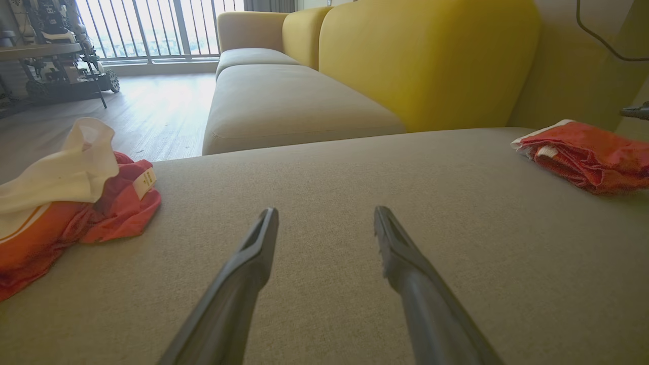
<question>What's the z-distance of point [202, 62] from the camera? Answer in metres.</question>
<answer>Its depth is about 3.304 metres.</answer>
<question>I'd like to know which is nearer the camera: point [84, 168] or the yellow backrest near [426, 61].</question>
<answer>Looks like point [84, 168].</answer>
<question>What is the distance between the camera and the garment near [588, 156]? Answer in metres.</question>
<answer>The garment near [588, 156] sits about 0.335 metres away.</answer>
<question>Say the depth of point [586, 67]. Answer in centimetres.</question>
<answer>Depth: 56.0 centimetres.</answer>
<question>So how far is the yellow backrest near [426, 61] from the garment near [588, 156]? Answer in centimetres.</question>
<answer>Close to 47.6 centimetres.</answer>
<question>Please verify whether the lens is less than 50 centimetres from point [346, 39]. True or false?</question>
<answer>false</answer>
